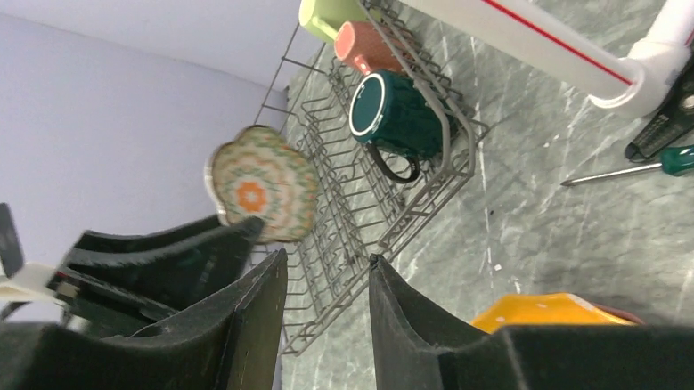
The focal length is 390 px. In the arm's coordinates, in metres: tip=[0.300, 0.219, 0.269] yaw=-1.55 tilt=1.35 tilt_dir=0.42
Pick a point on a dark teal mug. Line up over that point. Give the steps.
Dark teal mug: at (395, 125)
Where the gripper would land: (643, 282)
Offset right in the picture ≈ -0.157 m
Offset up in the picture ≈ 0.166 m
Picture right, in the arm's axes = (cos(yaw), sin(yaw)) = (cos(-1.55), sin(-1.55)) = (0.021, -1.000)
Picture up, in the arm's axes = (-sin(yaw), cos(yaw)) = (1.000, 0.021)
Move = offset right × picture right + offset up × picture up = -0.157 × (0.021, -1.000) + 0.166 × (1.000, 0.021) = (0.163, 0.160) m
New position = tip + move = (0.300, 0.219) + (0.163, 0.160) = (0.463, 0.379) m
Distance to move = √(0.163² + 0.160²) = 0.228 m
Already lined up (within 0.02 m)? 0.228 ≥ 0.02, so no
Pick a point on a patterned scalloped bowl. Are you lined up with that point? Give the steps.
Patterned scalloped bowl: at (262, 178)
Where the gripper would land: (643, 282)
Offset right in the picture ≈ -0.153 m
Offset up in the picture ≈ 0.083 m
Picture right, in the arm's axes = (cos(yaw), sin(yaw)) = (cos(-1.55), sin(-1.55)) = (0.021, -1.000)
Picture up, in the arm's axes = (-sin(yaw), cos(yaw)) = (1.000, 0.021)
Move = offset right × picture right + offset up × picture up = -0.153 × (0.021, -1.000) + 0.083 × (1.000, 0.021) = (0.080, 0.155) m
New position = tip + move = (0.300, 0.219) + (0.080, 0.155) = (0.380, 0.374) m
Distance to move = √(0.080² + 0.155²) = 0.174 m
Lined up (within 0.02 m)? 0.174 ≥ 0.02, so no
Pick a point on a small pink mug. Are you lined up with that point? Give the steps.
Small pink mug: at (361, 49)
Where the gripper would land: (643, 282)
Offset right in the picture ≈ -0.207 m
Offset up in the picture ≈ 0.287 m
Picture right, in the arm's axes = (cos(yaw), sin(yaw)) = (cos(-1.55), sin(-1.55)) = (0.021, -1.000)
Picture up, in the arm's axes = (-sin(yaw), cos(yaw)) = (1.000, 0.021)
Move = offset right × picture right + offset up × picture up = -0.207 × (0.021, -1.000) + 0.287 × (1.000, 0.021) = (0.283, 0.213) m
New position = tip + move = (0.300, 0.219) + (0.283, 0.213) = (0.583, 0.432) m
Distance to move = √(0.283² + 0.213²) = 0.354 m
Lined up (within 0.02 m)? 0.354 ≥ 0.02, so no
